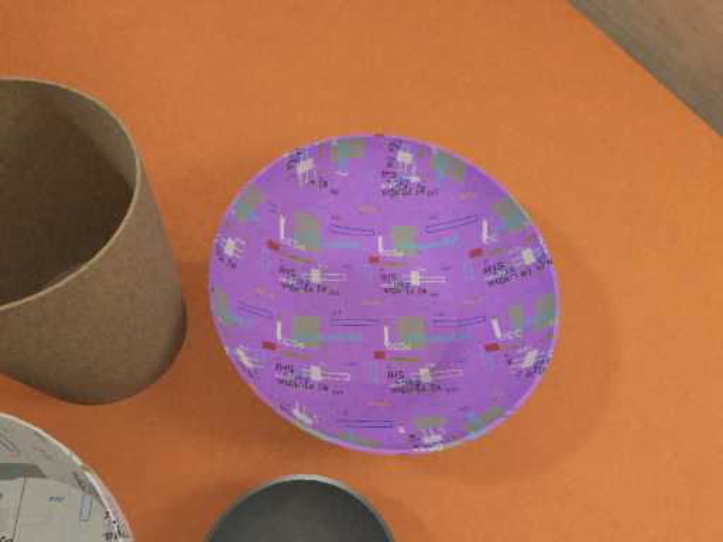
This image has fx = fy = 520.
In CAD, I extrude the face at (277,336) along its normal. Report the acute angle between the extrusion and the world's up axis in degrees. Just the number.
37
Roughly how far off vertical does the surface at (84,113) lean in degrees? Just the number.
0
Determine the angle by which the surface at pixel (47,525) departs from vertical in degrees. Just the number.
90
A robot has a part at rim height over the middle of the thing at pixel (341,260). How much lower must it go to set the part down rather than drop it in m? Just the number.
0.059
